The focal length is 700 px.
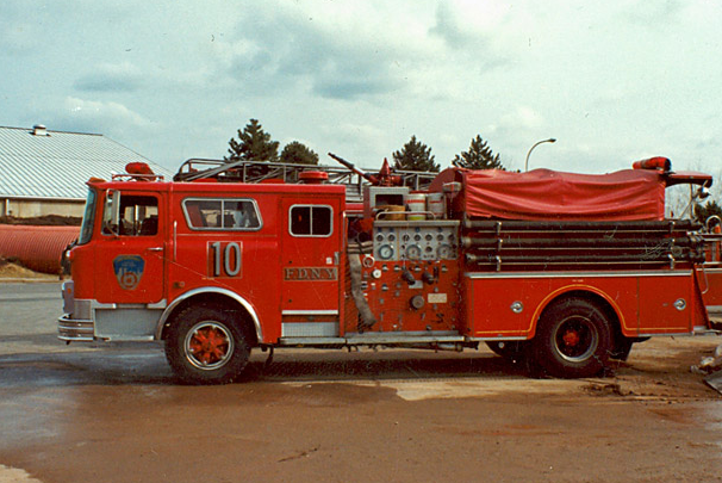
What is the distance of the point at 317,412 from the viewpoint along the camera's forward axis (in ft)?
24.7

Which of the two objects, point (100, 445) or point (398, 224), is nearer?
point (100, 445)

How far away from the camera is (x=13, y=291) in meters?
24.2

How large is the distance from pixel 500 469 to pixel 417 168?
60.3 meters

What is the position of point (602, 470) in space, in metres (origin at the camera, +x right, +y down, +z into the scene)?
(1.90, 1.80, 5.60)

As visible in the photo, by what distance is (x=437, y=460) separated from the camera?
5.80m

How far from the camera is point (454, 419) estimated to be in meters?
7.22

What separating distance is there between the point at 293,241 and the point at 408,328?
6.23 feet

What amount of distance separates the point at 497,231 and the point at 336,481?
16.1ft

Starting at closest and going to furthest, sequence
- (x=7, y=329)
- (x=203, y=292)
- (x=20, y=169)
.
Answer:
(x=203, y=292), (x=7, y=329), (x=20, y=169)

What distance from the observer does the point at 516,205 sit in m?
9.44

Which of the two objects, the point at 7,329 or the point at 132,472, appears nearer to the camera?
the point at 132,472

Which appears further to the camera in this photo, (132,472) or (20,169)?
(20,169)

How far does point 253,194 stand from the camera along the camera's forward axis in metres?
9.03

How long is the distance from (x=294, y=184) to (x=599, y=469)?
17.5 feet

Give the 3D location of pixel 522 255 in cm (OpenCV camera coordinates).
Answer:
(215, 19, 946)

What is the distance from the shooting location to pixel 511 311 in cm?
936

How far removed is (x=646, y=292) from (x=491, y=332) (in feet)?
7.38

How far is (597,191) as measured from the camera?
31.7 ft

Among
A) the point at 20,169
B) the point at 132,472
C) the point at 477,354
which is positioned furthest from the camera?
the point at 20,169

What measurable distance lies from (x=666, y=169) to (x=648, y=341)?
4516 mm

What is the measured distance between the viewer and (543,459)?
19.2 ft

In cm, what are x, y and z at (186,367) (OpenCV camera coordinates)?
(-218, 157, 870)
